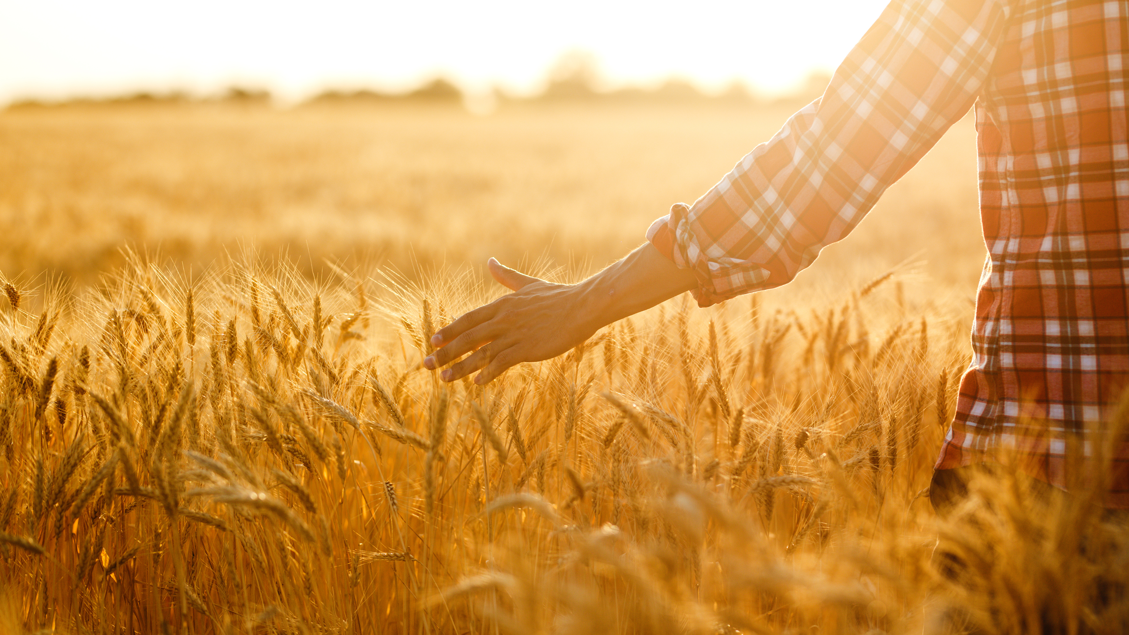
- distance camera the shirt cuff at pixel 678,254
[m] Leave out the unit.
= 0.844
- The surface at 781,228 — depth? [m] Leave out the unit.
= 0.793
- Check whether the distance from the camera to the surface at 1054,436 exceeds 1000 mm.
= no
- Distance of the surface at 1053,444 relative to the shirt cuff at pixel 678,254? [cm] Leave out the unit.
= 39.9
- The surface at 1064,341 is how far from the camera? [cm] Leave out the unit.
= 68.2
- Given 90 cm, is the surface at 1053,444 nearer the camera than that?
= yes
